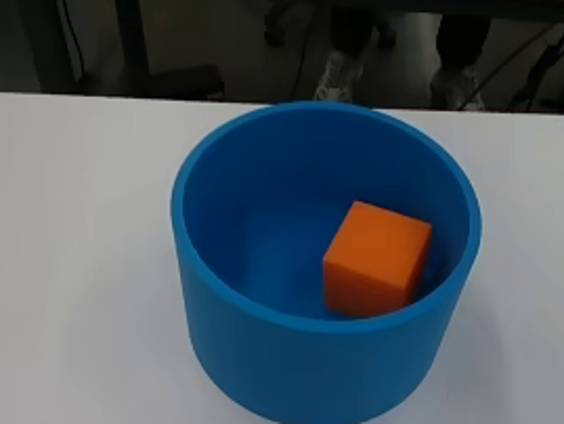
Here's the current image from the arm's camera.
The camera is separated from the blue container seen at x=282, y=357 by 30.9cm.
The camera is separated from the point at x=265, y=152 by 40.3cm.
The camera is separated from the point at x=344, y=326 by 28.8cm.
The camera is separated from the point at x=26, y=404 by 36.7cm.
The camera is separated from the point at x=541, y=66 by 104.2cm.
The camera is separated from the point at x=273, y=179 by 42.4cm.
